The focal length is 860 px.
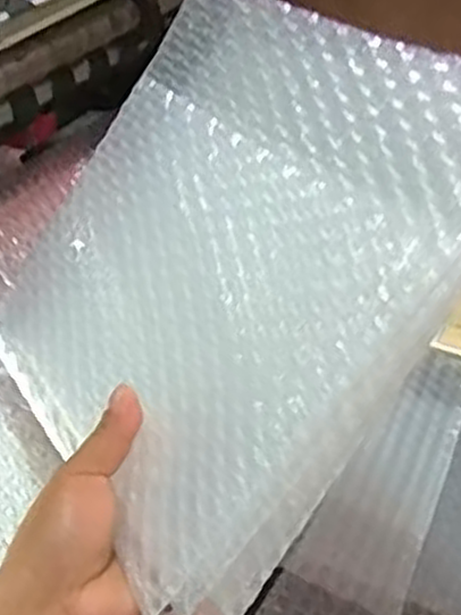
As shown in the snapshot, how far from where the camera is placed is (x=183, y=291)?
1.338 feet

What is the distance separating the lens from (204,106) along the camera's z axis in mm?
444

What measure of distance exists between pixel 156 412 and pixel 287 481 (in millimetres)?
89

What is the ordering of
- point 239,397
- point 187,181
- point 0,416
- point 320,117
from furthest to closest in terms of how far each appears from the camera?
1. point 0,416
2. point 187,181
3. point 320,117
4. point 239,397

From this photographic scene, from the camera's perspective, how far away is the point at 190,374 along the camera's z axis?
0.38 metres

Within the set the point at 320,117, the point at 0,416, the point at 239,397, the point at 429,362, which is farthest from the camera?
the point at 429,362

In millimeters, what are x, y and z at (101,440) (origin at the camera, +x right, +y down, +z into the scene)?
(-57, 59, 373)

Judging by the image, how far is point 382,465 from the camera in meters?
0.55

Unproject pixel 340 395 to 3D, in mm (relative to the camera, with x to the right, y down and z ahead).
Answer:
(40, 32, 313)

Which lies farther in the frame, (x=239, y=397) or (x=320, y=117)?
(x=320, y=117)

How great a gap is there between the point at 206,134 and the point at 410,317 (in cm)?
17.1

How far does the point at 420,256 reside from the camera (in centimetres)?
30.9

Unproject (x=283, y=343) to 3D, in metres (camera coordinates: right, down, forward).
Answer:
(0.020, 0.015, 0.335)

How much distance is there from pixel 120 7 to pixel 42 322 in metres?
0.34

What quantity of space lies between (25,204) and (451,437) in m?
0.34

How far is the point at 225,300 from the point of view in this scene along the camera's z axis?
38.2 centimetres

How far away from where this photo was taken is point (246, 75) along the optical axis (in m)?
0.43

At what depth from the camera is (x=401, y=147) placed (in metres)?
0.34

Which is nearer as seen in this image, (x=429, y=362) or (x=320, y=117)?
(x=320, y=117)

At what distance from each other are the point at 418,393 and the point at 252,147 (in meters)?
0.27

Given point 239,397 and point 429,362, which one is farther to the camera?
point 429,362

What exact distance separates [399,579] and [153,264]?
0.760 feet

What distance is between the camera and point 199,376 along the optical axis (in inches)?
14.57
